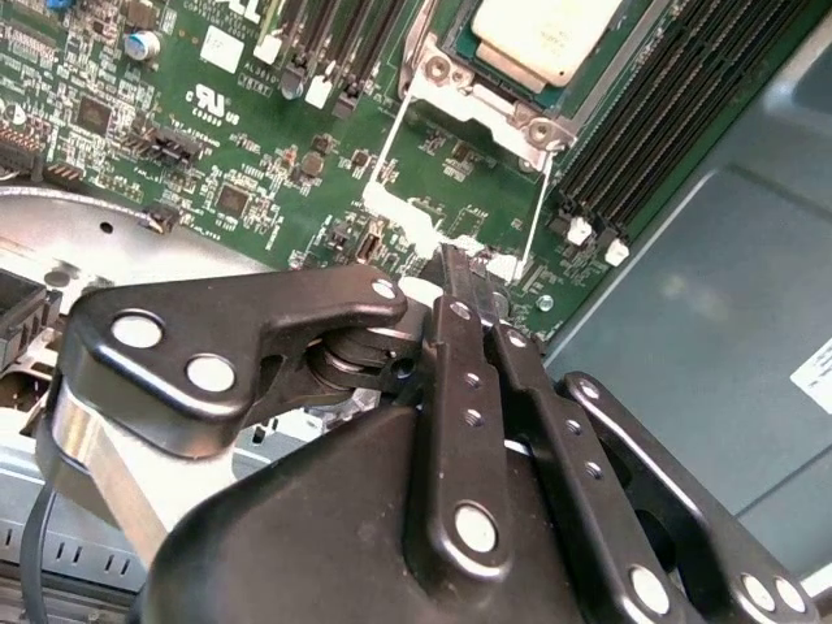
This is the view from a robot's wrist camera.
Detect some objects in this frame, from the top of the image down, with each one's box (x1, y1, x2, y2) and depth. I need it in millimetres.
- green motherboard: [0, 0, 828, 342], 201 mm
- black memory slot: [355, 0, 407, 88], 183 mm
- black memory slot: [581, 0, 759, 218], 191 mm
- black memory slot: [559, 0, 710, 198], 201 mm
- black memory slot: [330, 0, 376, 72], 184 mm
- black memory slot: [283, 0, 309, 47], 177 mm
- black memory slot: [573, 1, 732, 207], 193 mm

